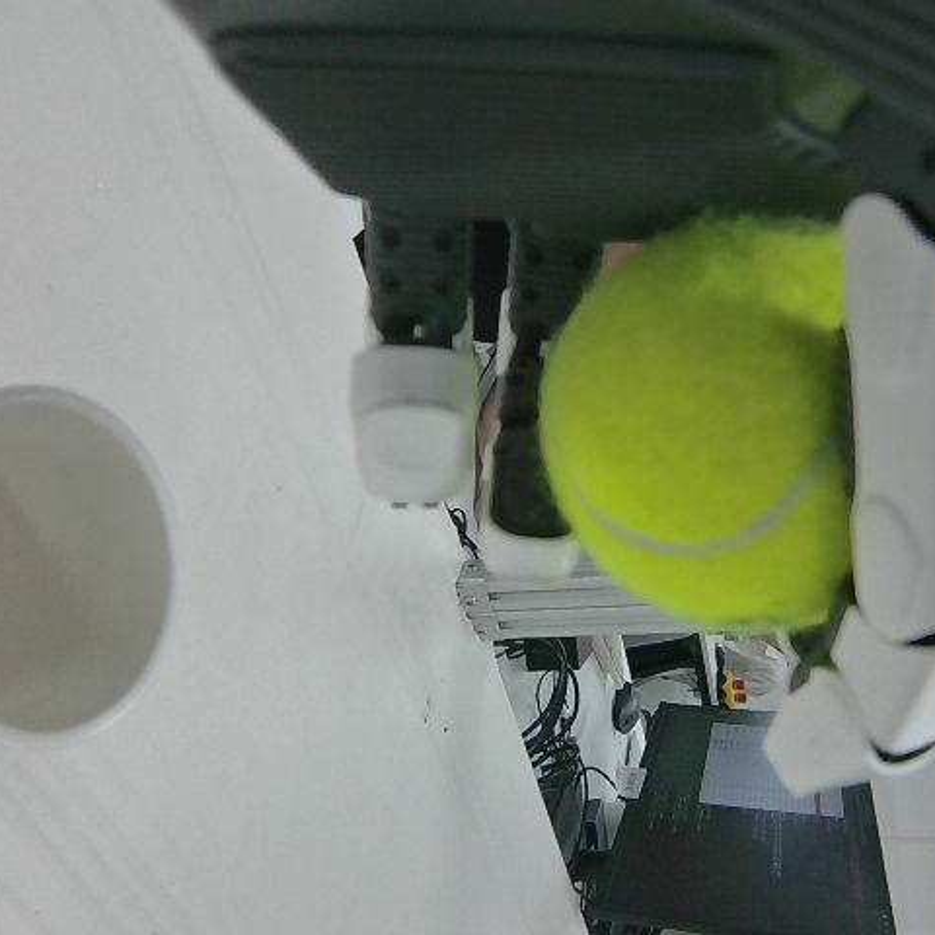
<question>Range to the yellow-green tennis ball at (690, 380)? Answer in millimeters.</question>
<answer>I'd say 104 mm.</answer>
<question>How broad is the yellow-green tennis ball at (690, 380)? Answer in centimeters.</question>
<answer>It measures about 3.7 cm.</answer>
